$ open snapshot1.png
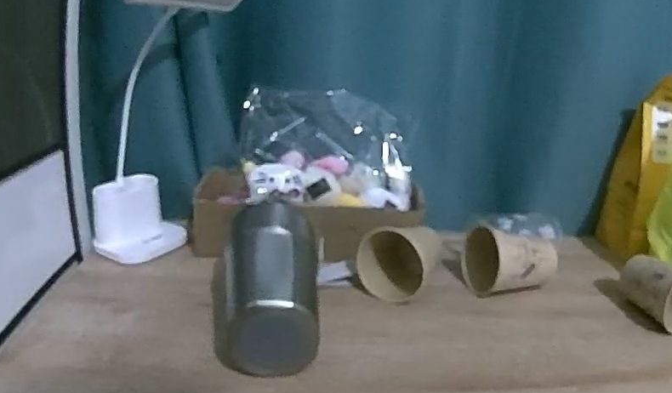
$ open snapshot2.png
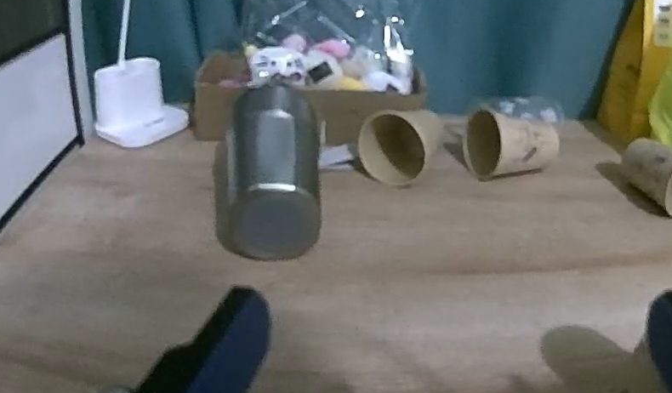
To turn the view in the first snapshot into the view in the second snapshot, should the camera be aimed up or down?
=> Down.
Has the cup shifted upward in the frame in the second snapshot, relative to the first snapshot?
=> Yes.
